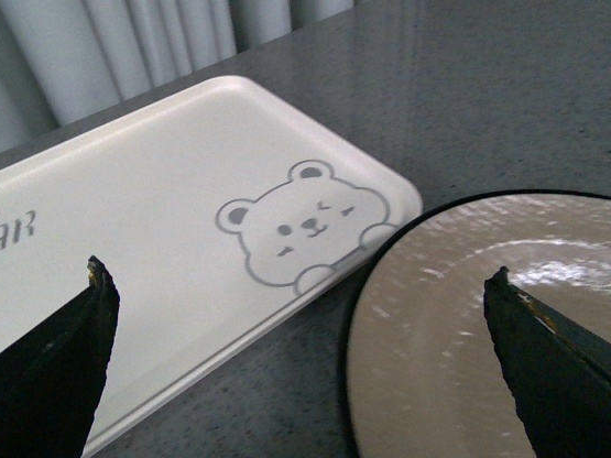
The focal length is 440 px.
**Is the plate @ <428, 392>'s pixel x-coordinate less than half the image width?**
no

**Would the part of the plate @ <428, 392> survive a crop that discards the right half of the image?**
no

